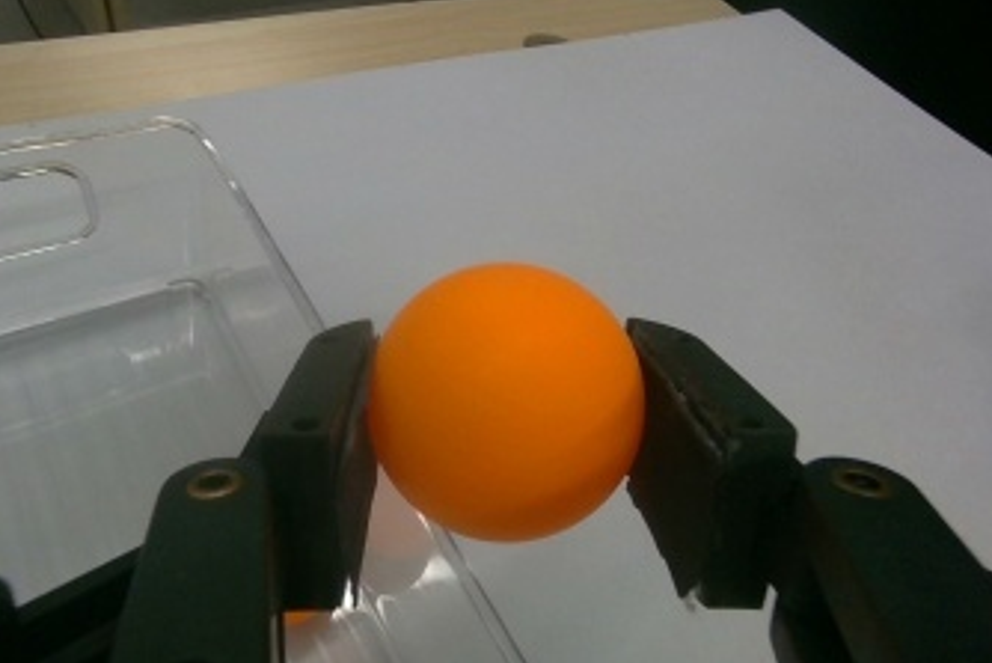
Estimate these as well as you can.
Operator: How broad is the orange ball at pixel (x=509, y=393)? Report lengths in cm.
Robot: 3 cm
